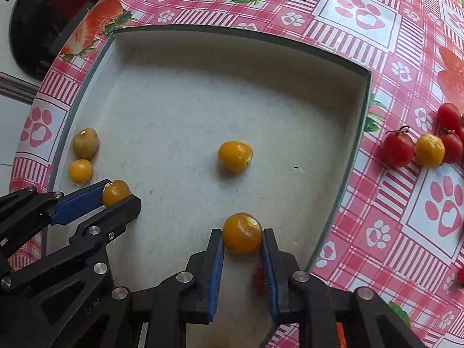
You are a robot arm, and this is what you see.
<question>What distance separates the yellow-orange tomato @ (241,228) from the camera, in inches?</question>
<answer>The camera is 4.4 in from the yellow-orange tomato @ (241,228).</answer>
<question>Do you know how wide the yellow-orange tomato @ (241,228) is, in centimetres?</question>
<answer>It measures about 2.1 cm.</answer>
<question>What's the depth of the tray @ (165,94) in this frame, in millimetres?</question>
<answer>Close to 153 mm.</answer>
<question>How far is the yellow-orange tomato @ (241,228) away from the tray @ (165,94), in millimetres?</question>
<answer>The distance is about 119 mm.</answer>
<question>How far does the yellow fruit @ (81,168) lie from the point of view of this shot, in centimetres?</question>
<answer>The camera is 15.1 cm from the yellow fruit @ (81,168).</answer>
